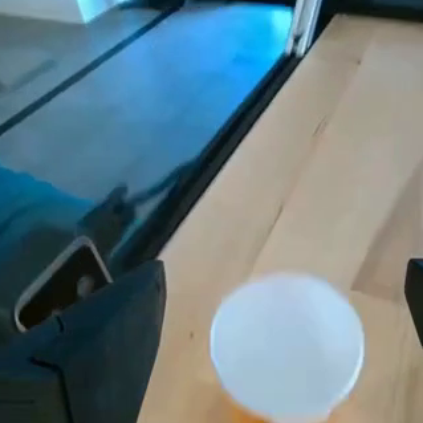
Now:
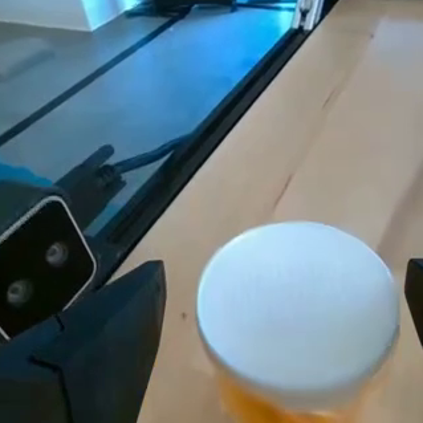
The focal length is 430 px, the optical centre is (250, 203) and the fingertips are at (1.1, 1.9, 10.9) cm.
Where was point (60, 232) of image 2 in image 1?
[87, 269]
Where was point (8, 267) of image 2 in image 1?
[47, 300]
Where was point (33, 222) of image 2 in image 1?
[67, 263]
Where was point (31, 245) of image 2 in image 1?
[64, 282]
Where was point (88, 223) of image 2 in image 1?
[108, 255]
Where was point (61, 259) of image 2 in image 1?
[88, 289]
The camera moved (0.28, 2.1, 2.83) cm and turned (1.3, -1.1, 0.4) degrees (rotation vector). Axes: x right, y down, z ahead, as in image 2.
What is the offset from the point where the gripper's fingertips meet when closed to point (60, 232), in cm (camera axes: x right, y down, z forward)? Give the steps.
In image 1: (87, 269)
Lens distortion: small
With the camera's turn undone = (87, 269) rotated by (-1.3, 1.1, -0.4) degrees = (96, 280)
Shift in y = 280 - 232 = 48 px
Pixels from centre = 280 - 203 = 77 px
Depth = (focal length × move down - pixels from centre × move ahead) / shift = (430 × 2.1 - 77 × 2.83) / 48 = (903 - 217.91) / 48 = 685.09 / 48 = 14.3 cm
Right of the camera = (x - centre x) × depth / focal length = (60 - 250) × 14.3 / 430 = -6.3 cm
Down from the camera = (y - centre y) × depth / focal length = (232 - 203) × 14.3 / 430 = 1.0 cm
Offset = (right, down, depth) - fingertips = (-6.3, 1.0, 14.3) - (1.1, 1.9, 10.9) = (-7.4, -0.9, 3.4) cm
Is that point where the fingertips would close? no
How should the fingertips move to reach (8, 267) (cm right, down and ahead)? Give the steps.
In image 1: (47, 300)
Lens distortion: small
With the camera's turn undone = (47, 300) rotated by (-1.3, 1.1, -0.4) degrees = (57, 311)
Shift in x = 57 - 8 = 49 px
Pixels from centre = 57 - 250 = -193 px
Depth = (focal length × move right - pixels from centre × move ahead) / shift = (430 × 0.28 - (-193) × 2.83) / 49 = (120.4 - (-546.19)) / 49 = 666.59 / 49 = 13.6 cm
Right of the camera = (x - centre x) × depth / focal length = (8 - 250) × 13.6 / 430 = -7.7 cm
Down from the camera = (y - centre y) × depth / focal length = (267 - 203) × 13.6 / 430 = 2.0 cm
Offset = (right, down, depth) - fingertips = (-7.7, 2.0, 13.6) - (1.1, 1.9, 10.9) = (-8.8, 0.1, 2.7) cm
Is that point where the fingertips would close? no
